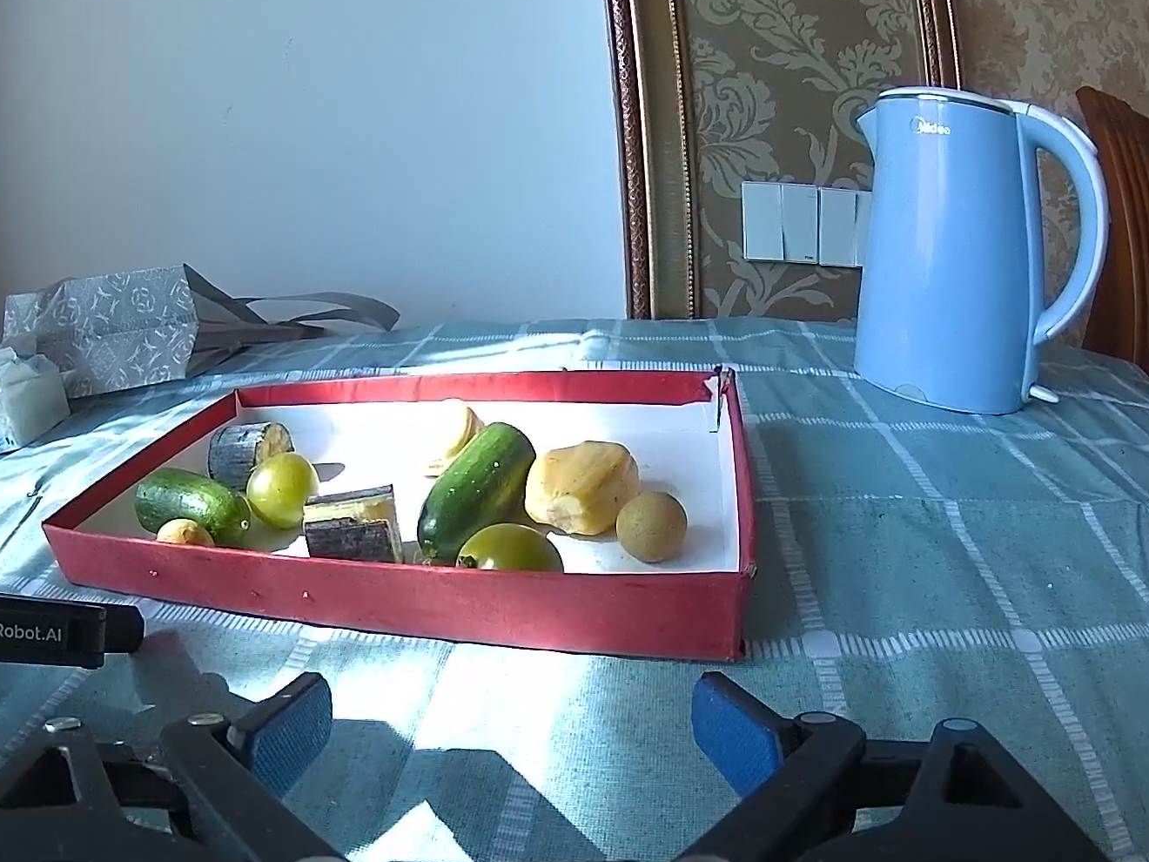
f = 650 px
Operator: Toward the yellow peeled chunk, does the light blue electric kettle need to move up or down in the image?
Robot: down
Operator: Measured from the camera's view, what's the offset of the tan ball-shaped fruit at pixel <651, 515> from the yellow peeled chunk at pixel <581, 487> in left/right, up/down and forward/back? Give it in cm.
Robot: 2.4 cm right, 1.1 cm down and 2.1 cm back
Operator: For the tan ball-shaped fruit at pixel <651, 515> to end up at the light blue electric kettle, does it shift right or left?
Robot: right
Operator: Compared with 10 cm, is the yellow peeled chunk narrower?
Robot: yes
